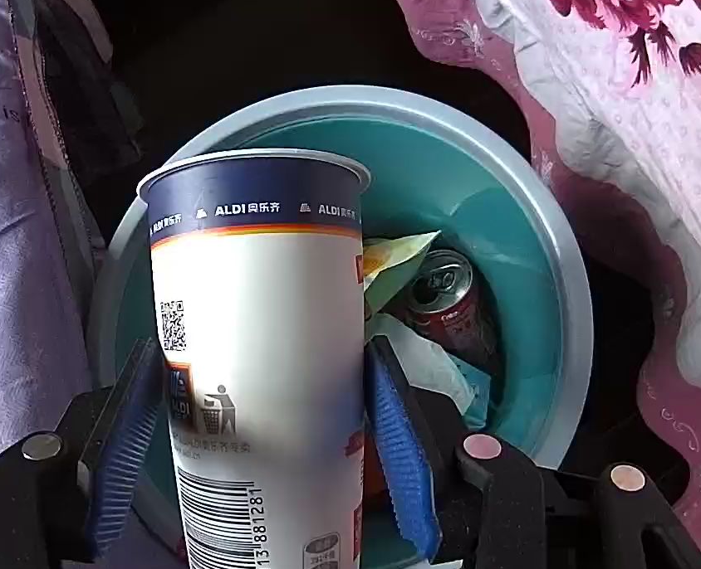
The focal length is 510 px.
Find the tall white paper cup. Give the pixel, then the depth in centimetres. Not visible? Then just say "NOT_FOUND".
(263, 378), 9.9 centimeters

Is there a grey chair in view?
No.

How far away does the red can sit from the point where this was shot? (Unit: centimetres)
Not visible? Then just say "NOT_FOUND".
34.5 centimeters.

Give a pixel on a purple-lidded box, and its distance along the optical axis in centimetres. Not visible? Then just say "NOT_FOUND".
NOT_FOUND

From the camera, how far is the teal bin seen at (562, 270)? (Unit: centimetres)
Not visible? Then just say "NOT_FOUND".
19.0 centimeters.

